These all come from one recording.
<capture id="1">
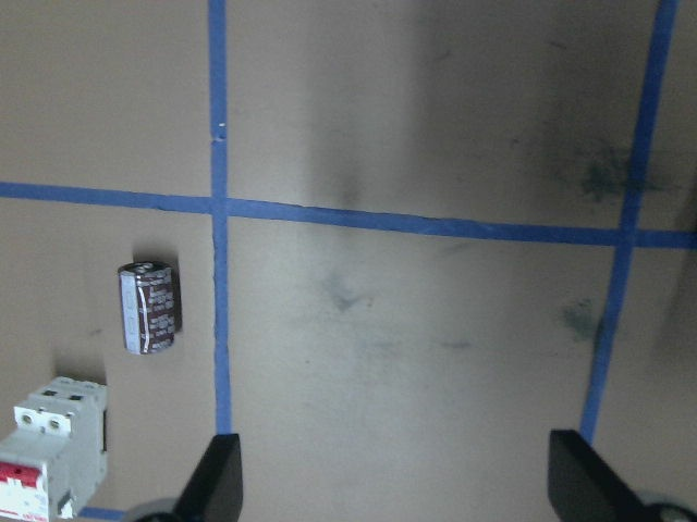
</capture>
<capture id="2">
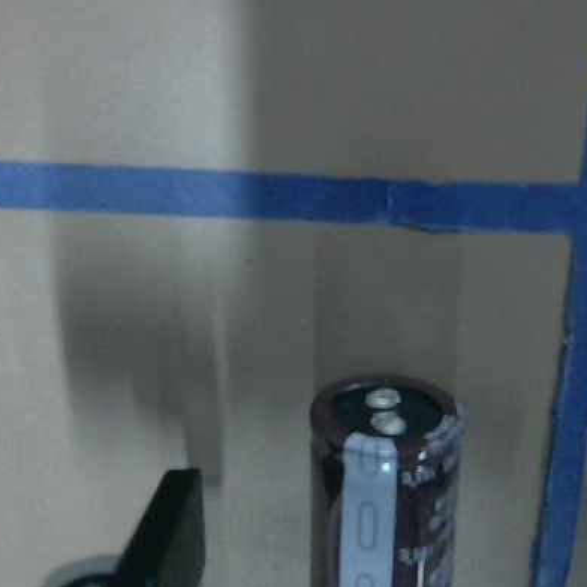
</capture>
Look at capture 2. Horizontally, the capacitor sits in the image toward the right.
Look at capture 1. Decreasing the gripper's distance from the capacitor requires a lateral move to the left.
